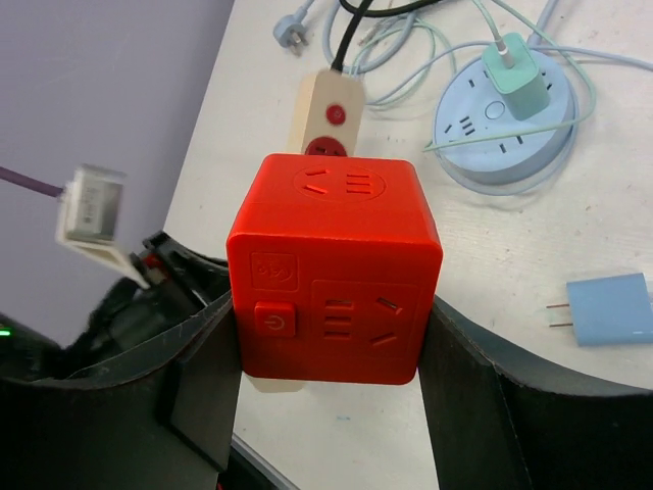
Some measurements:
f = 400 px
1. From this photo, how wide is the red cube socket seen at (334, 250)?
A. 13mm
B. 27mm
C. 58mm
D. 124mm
C
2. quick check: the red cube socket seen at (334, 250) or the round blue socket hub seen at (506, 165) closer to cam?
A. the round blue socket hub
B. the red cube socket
B
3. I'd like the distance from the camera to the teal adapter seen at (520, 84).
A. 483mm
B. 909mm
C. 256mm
C
